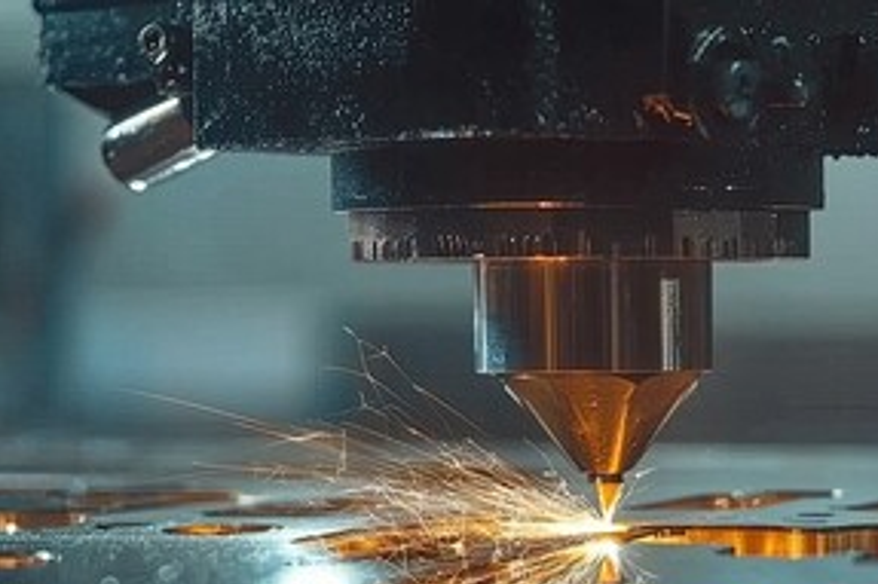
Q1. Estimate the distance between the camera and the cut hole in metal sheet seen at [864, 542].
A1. Around 60.1 cm.

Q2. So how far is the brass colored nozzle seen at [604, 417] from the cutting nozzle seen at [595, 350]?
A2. Around 1.8 cm.

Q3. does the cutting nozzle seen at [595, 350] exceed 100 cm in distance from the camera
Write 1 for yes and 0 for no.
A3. 0

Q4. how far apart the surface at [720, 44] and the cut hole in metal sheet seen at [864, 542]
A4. Around 10.6 cm.

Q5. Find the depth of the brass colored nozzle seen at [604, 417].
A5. Around 56.4 cm.

